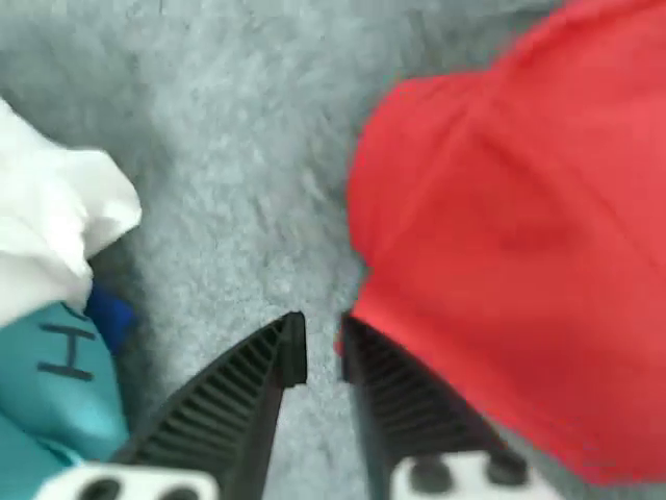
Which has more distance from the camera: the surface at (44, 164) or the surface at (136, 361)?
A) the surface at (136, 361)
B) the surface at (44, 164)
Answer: A) the surface at (136, 361)
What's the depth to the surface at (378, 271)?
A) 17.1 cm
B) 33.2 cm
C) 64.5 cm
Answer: A) 17.1 cm
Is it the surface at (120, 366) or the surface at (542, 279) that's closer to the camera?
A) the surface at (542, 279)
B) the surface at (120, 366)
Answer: A) the surface at (542, 279)
